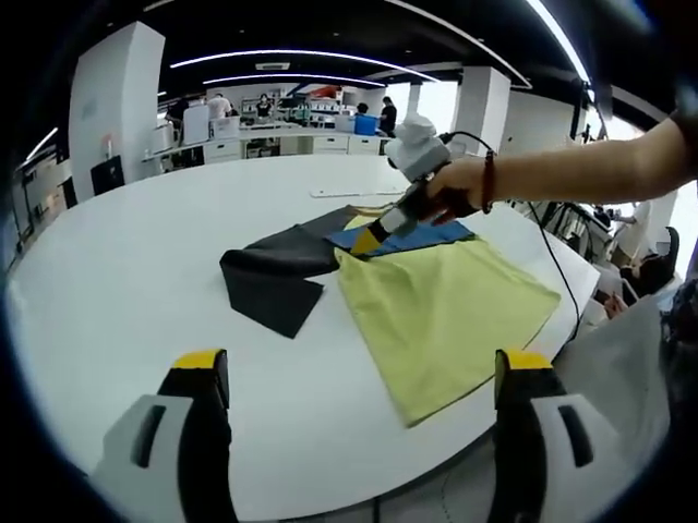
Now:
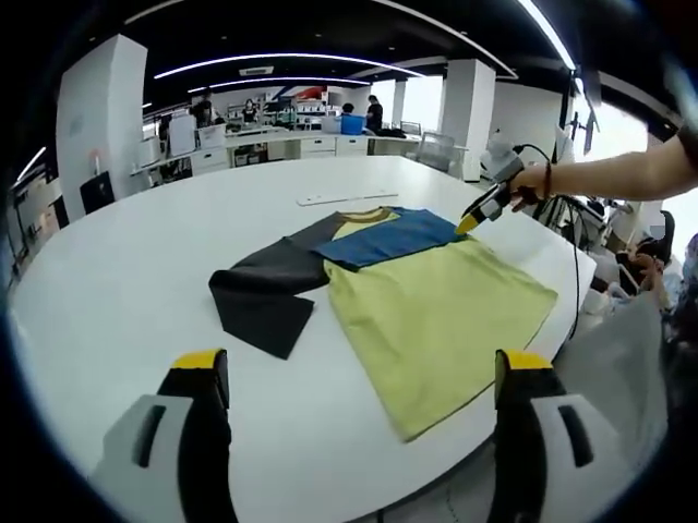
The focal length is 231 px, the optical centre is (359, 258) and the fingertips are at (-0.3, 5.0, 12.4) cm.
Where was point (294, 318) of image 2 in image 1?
[303, 300]
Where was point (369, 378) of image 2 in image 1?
[374, 362]
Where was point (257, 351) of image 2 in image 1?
[265, 329]
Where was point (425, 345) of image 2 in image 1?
[431, 334]
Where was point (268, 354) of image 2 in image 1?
[276, 333]
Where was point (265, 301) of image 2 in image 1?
[275, 282]
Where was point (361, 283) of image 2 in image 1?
[370, 272]
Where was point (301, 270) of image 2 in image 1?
[312, 255]
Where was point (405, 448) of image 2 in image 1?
[407, 433]
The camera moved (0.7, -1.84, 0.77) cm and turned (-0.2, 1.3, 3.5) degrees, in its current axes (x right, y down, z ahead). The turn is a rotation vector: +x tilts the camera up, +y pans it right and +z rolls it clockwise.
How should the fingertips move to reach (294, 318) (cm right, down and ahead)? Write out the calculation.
Same point in image 1: (303, 300)
Lens distortion: too large to triangulate
Estimated depth ≈ 26.4 cm
Right of the camera ≈ -7.9 cm
Down from the camera ≈ 7.3 cm
Offset = (right, down, depth) − fingertips = (-7.9, 7.3, 26.4) − (-0.3, 5.0, 12.4) = (-7.6, 2.3, 14.0) cm
Would the fingertips close on that exact spot? no
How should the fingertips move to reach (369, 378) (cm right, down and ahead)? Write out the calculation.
Same point in image 1: (374, 362)
Lens distortion: too large to triangulate
Estimated depth ≈ 20.9 cm
Right of the camera ≈ 1.0 cm
Down from the camera ≈ 12.1 cm
Offset = (right, down, depth) − fingertips = (1.0, 12.1, 20.9) − (-0.3, 5.0, 12.4) = (1.3, 7.1, 8.5) cm
Would the fingertips close on that exact spot? no
